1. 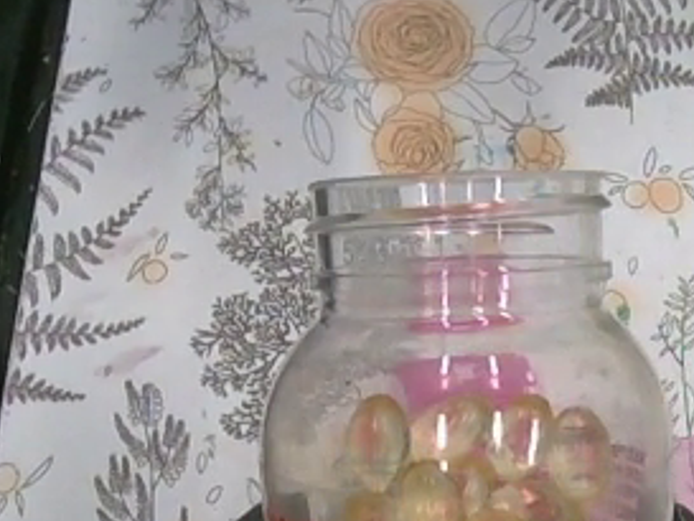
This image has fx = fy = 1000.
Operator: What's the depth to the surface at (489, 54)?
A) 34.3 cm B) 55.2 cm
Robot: A)
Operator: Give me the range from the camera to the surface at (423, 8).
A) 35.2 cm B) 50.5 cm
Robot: A)
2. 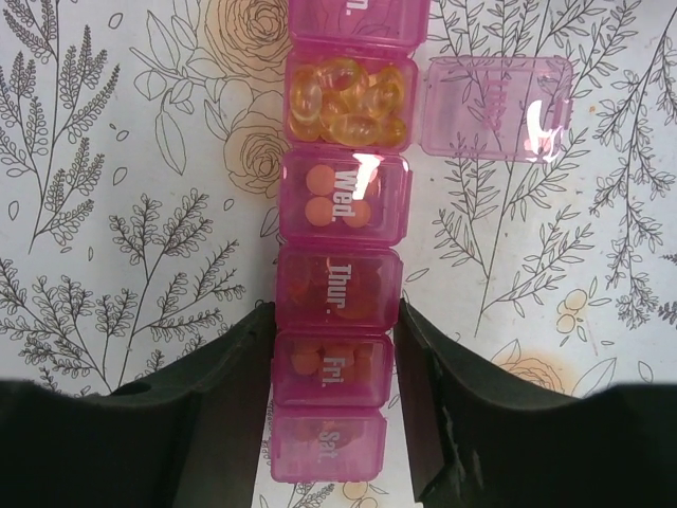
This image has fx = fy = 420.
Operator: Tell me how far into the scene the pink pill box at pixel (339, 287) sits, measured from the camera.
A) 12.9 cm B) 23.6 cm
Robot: A)
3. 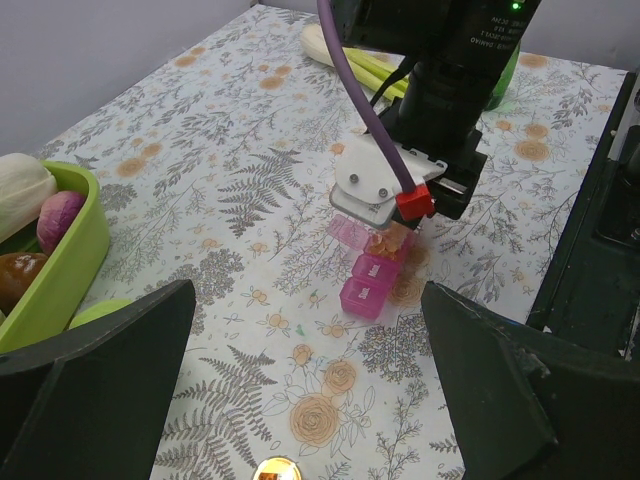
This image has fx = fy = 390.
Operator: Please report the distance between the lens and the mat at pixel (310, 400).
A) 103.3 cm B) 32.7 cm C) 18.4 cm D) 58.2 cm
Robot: B)
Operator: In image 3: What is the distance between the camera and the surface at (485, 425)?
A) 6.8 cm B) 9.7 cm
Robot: B)
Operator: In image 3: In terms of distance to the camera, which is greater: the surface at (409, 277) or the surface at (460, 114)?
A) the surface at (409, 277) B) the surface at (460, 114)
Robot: A)
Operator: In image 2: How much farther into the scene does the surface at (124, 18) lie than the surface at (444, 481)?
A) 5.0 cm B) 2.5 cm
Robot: A)
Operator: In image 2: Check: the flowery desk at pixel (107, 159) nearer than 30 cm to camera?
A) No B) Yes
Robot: B)
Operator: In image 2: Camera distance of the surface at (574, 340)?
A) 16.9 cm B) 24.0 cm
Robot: A)
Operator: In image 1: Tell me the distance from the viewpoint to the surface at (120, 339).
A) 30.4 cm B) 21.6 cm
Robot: A)
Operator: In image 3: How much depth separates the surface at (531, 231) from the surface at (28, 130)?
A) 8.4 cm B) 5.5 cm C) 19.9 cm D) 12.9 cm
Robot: C)
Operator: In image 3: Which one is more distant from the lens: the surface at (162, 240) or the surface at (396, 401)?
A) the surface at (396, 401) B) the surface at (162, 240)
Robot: B)
